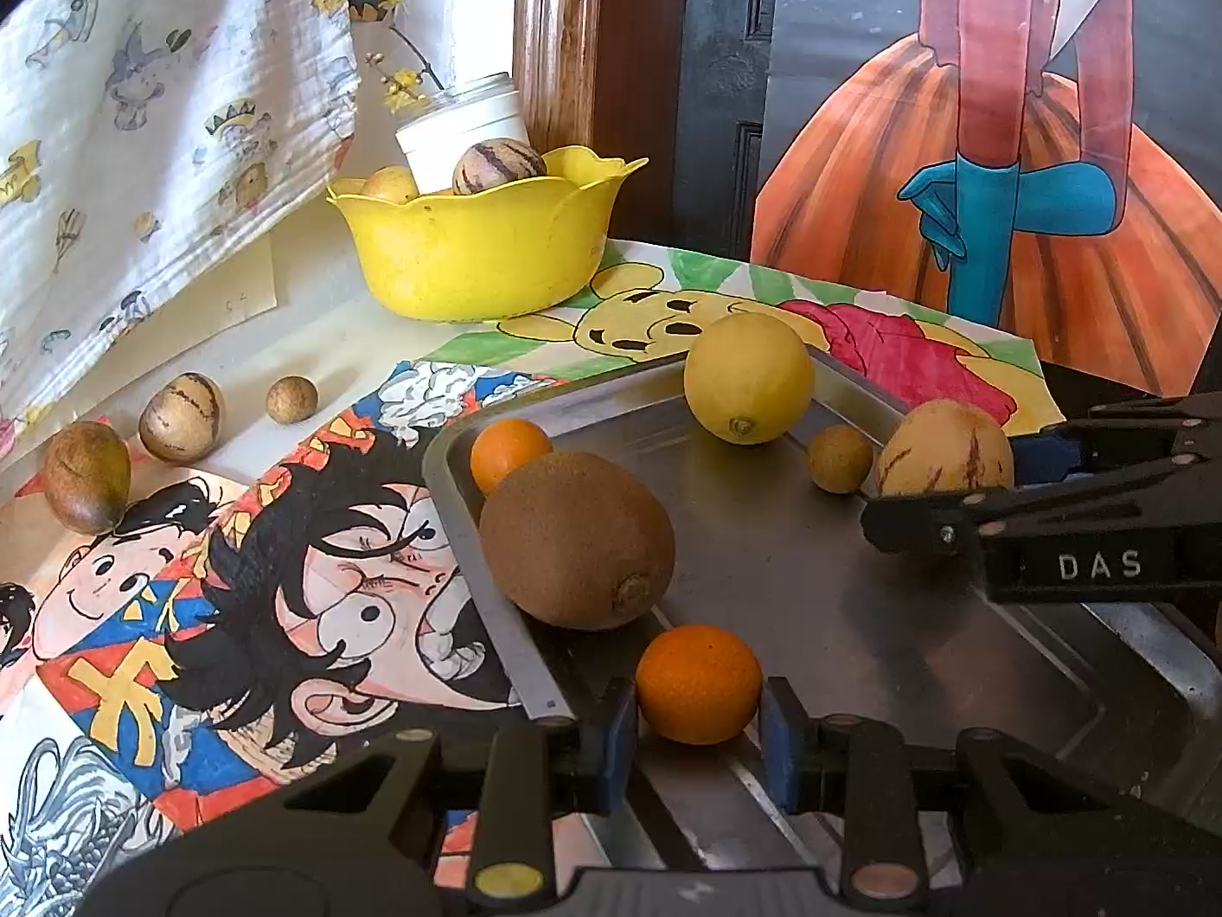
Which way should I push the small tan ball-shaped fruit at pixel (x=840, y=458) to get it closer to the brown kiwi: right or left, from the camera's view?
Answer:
left
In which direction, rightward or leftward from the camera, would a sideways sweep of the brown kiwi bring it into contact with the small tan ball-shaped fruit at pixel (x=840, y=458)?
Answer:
rightward
